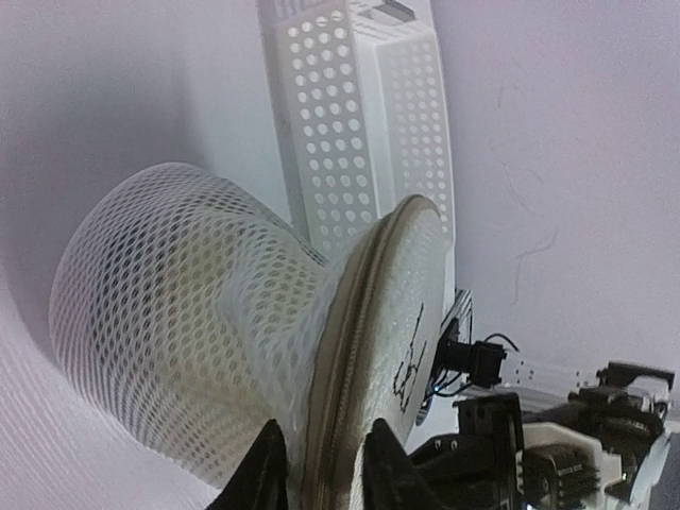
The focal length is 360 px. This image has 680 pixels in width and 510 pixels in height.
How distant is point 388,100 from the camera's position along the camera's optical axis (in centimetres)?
43.9

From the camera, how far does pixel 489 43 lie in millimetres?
591

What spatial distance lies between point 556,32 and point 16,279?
2.678 ft

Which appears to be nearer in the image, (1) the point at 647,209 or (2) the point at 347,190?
(2) the point at 347,190

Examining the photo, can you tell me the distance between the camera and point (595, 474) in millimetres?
114

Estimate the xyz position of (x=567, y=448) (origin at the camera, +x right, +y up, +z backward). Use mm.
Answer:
(112, -94, -128)

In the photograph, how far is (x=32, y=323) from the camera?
0.15m

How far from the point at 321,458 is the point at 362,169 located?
234 millimetres

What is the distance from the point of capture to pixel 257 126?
0.28 metres

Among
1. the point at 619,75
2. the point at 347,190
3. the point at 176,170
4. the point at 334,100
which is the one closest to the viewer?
the point at 176,170

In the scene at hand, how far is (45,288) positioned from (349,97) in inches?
9.53

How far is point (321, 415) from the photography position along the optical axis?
72 millimetres

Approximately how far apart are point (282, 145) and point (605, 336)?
31.78 inches

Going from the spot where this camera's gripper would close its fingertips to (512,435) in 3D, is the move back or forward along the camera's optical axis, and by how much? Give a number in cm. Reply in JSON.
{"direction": "forward", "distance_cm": 9.7}

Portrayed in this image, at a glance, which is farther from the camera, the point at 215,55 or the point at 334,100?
the point at 334,100

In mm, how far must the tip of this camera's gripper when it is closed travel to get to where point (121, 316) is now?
99

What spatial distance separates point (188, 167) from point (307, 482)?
211mm

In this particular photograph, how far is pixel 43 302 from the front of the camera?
0.15m

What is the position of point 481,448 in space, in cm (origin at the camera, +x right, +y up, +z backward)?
(9.3, -12.3, -18.8)

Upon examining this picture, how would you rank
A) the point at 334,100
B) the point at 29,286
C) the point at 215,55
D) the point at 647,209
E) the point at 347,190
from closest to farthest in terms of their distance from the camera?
the point at 29,286 < the point at 215,55 < the point at 334,100 < the point at 347,190 < the point at 647,209

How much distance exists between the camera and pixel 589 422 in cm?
21.7

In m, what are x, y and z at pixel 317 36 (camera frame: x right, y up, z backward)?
(-0.011, 0.169, -0.255)

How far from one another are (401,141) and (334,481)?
439mm

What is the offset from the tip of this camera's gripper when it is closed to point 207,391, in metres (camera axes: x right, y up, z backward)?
(-0.040, 0.006, -0.015)

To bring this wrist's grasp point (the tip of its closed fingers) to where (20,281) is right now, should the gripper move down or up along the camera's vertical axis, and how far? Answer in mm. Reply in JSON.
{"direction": "up", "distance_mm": 36}

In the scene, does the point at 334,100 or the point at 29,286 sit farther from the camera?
the point at 334,100

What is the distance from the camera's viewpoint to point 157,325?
0.410 feet
